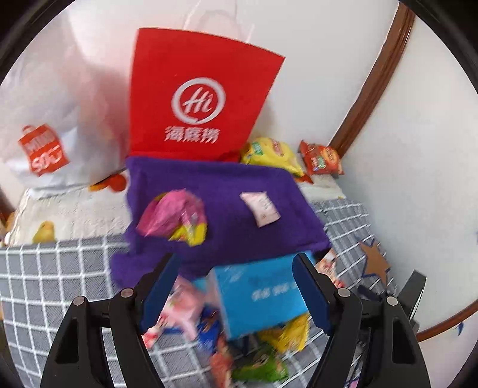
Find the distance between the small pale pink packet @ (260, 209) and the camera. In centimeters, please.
It's 34.0 cm away.
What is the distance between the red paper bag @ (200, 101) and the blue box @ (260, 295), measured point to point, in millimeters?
Approximately 294 mm.
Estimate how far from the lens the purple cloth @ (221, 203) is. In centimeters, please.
Estimated at 33.9 cm.
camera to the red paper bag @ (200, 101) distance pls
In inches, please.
It's roughly 10.2 in from the lens.
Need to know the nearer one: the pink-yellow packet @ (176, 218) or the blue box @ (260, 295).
The blue box, by the look of it.
